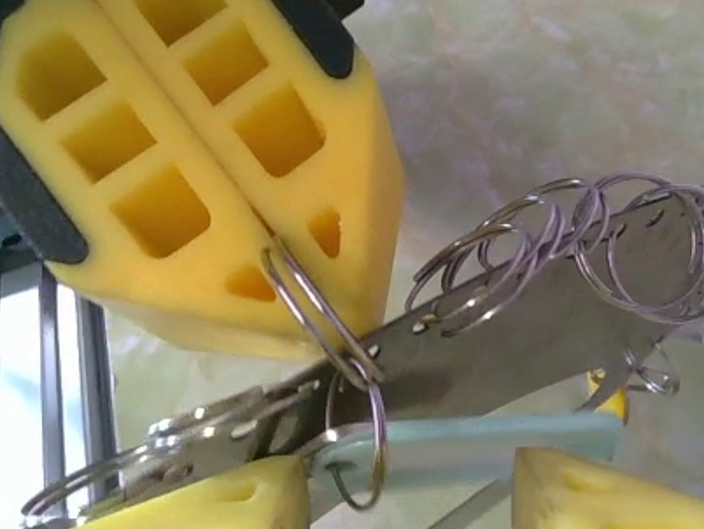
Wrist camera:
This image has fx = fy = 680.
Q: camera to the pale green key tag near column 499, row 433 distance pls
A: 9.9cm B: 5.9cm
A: A
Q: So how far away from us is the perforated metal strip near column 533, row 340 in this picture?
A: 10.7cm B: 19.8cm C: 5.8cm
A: A
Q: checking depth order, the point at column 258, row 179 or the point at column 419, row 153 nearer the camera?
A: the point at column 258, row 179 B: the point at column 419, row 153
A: A
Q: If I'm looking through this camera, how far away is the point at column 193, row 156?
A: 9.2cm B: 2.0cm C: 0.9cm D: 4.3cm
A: A
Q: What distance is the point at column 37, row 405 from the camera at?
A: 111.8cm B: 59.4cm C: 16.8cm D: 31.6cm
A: D
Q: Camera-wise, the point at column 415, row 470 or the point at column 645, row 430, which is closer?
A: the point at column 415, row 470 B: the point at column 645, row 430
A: A
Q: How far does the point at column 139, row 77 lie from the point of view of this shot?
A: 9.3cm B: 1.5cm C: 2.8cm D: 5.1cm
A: A
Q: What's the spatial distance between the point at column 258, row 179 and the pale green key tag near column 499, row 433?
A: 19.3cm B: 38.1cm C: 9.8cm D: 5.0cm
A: D
